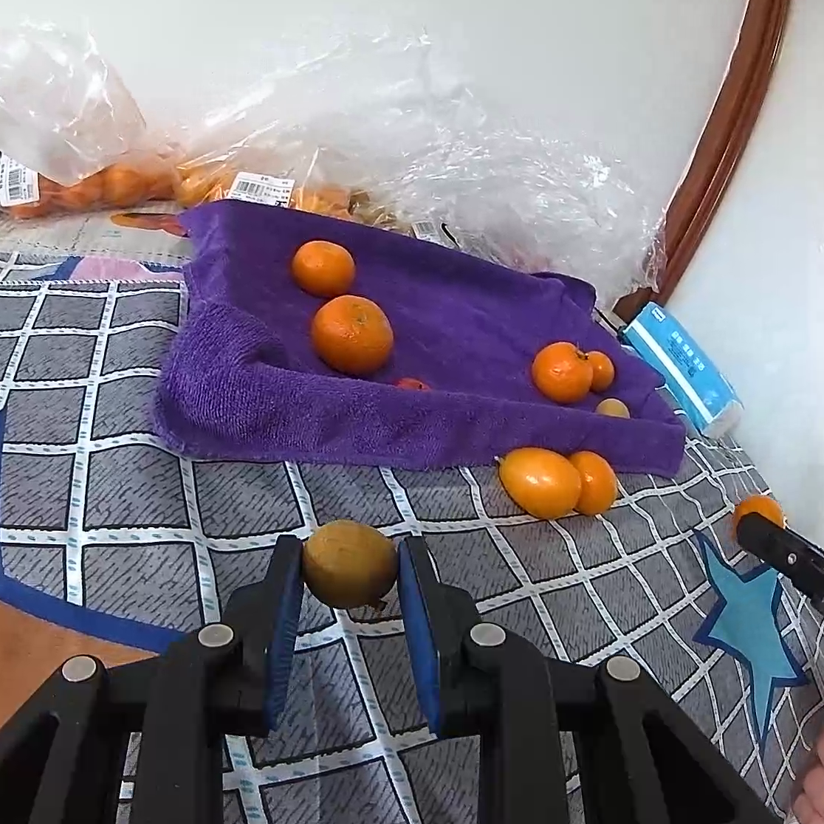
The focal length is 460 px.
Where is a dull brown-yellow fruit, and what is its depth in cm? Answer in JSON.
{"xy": [350, 562], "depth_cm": 10.7}
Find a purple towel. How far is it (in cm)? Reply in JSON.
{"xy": [247, 389], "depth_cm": 15.4}
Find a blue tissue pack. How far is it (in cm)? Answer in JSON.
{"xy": [707, 399], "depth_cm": 36.1}
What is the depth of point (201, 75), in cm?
32.8
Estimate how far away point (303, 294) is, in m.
0.28
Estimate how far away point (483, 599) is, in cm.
16.1
